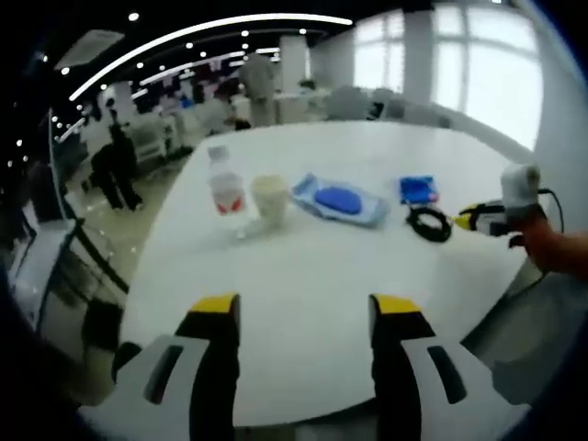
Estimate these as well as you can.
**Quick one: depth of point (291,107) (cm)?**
279.7 centimeters or so.

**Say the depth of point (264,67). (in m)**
About 2.046 meters from the camera.

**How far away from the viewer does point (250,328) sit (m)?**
Around 0.219 meters.

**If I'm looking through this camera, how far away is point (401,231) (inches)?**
It's about 13.8 inches away.

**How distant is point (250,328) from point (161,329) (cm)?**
About 14.6 centimeters apart.

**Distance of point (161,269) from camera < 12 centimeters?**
No

